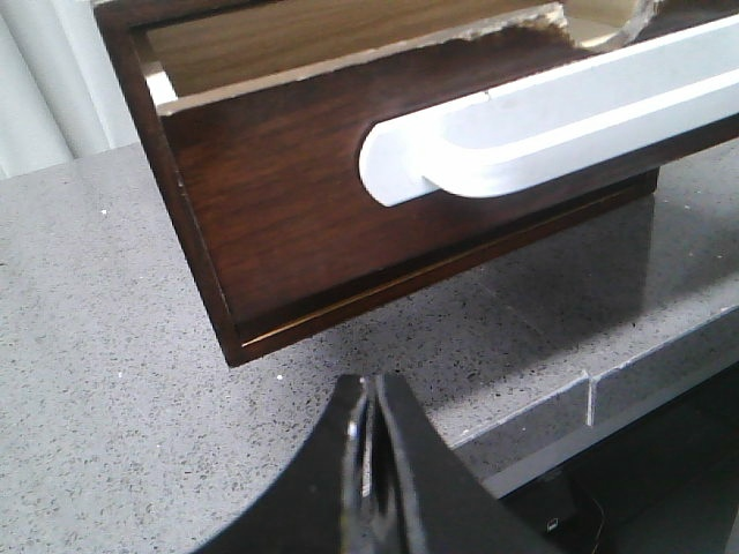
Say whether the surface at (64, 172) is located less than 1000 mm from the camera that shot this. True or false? true
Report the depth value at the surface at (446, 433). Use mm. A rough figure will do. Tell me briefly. It's roughly 292 mm from the lens.
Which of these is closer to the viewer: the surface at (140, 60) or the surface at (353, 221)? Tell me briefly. The surface at (353, 221) is the nearer one.
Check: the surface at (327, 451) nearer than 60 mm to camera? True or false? false
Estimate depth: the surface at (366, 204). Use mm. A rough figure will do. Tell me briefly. 208 mm from the camera.
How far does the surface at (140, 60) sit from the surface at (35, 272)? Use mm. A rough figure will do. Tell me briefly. roughly 346 mm
